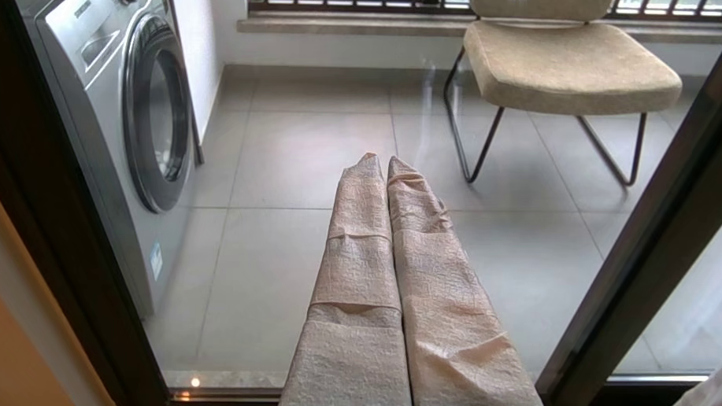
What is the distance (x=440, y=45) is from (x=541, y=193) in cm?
76.2

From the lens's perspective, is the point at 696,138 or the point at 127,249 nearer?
the point at 696,138

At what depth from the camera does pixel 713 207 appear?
725 millimetres

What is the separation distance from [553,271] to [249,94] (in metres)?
1.278

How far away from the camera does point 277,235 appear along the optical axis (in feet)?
5.012

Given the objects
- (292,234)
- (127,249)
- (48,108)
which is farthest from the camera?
(292,234)

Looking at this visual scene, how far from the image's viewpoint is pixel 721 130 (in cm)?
65.1

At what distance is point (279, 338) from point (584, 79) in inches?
44.66

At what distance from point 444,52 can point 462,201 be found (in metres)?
0.752

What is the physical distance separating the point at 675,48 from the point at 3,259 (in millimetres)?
2394

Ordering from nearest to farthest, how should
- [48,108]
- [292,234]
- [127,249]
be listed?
[48,108], [127,249], [292,234]

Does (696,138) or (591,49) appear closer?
(696,138)

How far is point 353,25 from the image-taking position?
77.95 inches

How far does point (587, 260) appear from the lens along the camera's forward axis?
1500 mm

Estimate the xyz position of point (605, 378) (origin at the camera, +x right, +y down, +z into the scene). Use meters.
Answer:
(0.498, 0.361, 1.060)

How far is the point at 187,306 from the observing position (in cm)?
134.0

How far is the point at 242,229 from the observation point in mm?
1534

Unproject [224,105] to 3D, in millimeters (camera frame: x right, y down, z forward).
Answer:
(-524, -367, 1947)

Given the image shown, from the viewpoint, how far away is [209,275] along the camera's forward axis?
1412 mm

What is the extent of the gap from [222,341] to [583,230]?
43.25 inches

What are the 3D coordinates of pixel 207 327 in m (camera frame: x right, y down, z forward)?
(-0.395, 0.323, 1.300)

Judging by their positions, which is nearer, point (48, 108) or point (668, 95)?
point (48, 108)

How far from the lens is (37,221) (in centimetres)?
68.9
